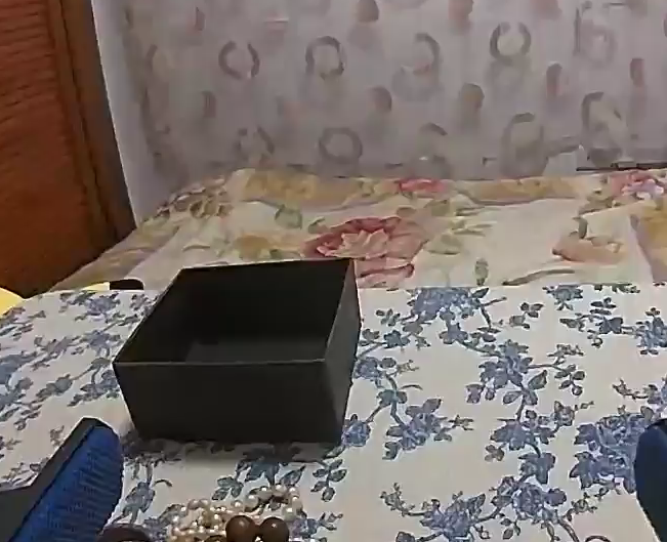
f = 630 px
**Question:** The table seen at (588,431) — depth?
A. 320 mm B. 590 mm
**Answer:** A.

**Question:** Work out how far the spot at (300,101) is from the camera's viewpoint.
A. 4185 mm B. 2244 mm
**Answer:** B.

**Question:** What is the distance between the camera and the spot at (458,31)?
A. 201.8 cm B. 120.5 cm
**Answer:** A.

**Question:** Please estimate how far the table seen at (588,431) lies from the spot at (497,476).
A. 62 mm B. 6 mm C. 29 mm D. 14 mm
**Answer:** A.

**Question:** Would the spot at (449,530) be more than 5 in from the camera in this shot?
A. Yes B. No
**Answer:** A.

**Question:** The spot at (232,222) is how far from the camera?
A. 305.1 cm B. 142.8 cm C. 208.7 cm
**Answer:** B.

